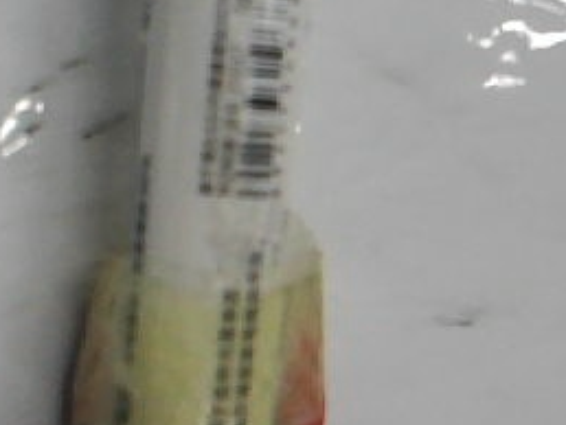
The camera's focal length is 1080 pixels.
In camera coordinates, point (x=327, y=244) has a depth of 5.3 inches.
Point (x=82, y=340) and point (x=534, y=150) sit about 2.5 inches from each other.
When point (x=44, y=193) and point (x=459, y=342) are compared by distance to the camera, the closer is point (x=44, y=193).
